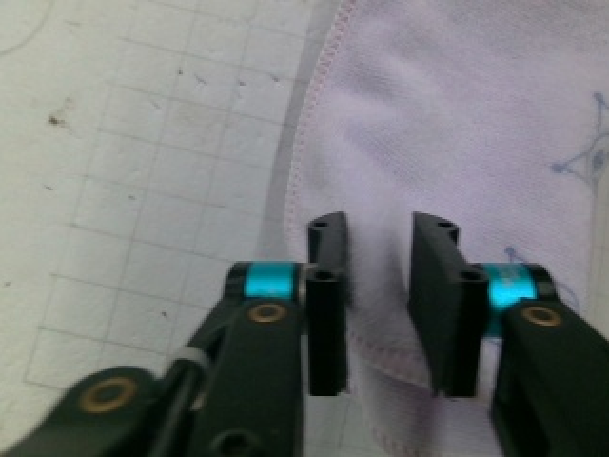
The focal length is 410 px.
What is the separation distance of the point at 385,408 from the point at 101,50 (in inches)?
6.84

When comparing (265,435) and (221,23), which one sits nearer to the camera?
(265,435)

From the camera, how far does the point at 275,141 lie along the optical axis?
16.9 centimetres

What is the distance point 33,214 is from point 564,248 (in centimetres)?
20.0

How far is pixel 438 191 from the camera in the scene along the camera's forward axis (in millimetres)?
157

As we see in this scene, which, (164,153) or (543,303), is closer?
(543,303)

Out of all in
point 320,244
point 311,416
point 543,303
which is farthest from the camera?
point 311,416

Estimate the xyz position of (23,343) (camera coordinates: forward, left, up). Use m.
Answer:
(0.160, 0.103, -0.042)

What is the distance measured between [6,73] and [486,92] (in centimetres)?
19.1

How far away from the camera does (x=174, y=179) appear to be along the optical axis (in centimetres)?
16.7

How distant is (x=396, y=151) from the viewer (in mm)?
159

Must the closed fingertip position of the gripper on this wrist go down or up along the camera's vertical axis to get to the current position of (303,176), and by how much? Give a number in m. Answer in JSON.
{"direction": "up", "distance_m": 0.028}

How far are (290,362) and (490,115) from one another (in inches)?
5.61

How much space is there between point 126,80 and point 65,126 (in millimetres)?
30

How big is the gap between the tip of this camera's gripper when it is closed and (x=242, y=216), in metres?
0.069

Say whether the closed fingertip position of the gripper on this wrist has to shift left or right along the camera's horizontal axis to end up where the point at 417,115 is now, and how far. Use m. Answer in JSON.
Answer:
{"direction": "right", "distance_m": 0.026}

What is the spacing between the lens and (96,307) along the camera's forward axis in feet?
0.530

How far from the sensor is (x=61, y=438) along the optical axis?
51 millimetres

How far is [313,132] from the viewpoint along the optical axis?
16.4 centimetres

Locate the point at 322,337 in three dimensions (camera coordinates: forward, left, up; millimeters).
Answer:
(82, -4, -22)

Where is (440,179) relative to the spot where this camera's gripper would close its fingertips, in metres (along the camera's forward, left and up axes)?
(0.045, -0.034, 0.026)

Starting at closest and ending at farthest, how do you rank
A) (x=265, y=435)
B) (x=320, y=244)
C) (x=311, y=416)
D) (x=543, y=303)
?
(x=265, y=435) → (x=543, y=303) → (x=320, y=244) → (x=311, y=416)

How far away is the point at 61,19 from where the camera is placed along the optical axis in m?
0.175

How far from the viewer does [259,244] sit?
164 mm

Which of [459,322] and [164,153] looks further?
[164,153]

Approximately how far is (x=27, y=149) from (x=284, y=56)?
0.107m

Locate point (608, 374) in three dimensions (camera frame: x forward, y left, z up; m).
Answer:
(0.054, -0.043, -0.020)
